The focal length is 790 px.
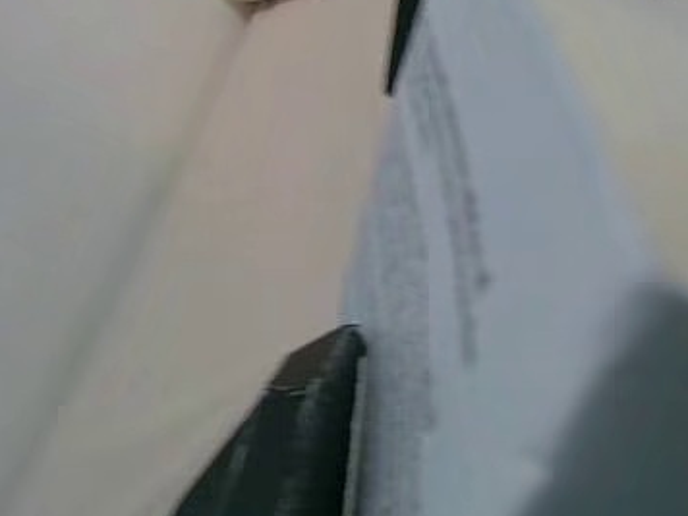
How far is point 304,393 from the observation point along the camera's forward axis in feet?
0.287

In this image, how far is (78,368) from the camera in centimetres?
94.5

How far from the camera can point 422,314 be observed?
0.079m

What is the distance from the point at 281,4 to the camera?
1118 millimetres

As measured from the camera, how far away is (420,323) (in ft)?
0.256

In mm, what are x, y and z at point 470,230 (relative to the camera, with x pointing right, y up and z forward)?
(11, 2, 70)

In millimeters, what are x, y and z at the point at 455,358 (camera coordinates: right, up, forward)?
(10, -9, 68)

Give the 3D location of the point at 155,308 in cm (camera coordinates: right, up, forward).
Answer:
(-20.7, -5.6, 90.6)

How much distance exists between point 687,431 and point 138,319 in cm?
90.5

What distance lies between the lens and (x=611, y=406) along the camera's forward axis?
0.048 meters

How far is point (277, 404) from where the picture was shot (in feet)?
0.285

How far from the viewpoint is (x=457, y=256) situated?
0.072 meters

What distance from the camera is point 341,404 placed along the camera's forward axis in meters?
0.089
